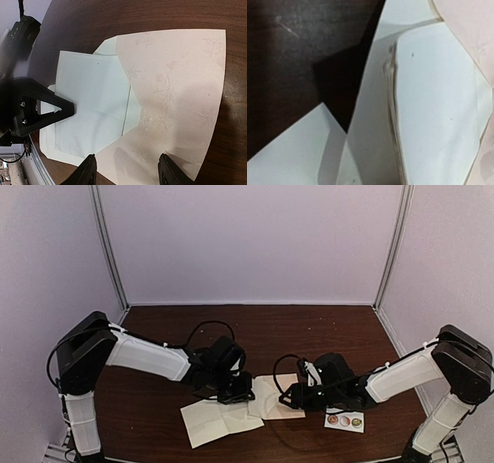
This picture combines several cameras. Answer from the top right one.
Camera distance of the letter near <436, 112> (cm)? approx. 10.8 cm
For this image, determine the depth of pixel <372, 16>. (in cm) approx. 8.8 cm
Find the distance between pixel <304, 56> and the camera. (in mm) approx. 81 mm
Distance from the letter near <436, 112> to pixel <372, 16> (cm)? approx. 5.4 cm
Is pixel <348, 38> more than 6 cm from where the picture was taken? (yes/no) yes
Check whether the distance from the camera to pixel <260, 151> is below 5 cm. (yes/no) no
